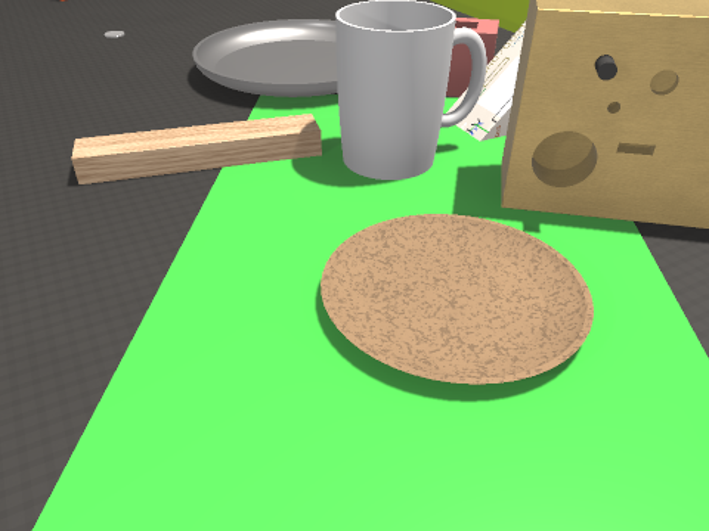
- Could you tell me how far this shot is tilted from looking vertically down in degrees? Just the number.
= 53
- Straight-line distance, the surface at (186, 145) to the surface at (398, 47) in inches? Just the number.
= 6.2
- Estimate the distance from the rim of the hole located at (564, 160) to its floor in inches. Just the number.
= 0.9
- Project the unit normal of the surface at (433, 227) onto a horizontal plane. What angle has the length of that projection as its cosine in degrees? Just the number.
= 68
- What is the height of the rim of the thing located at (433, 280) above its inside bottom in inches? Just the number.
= 0.3
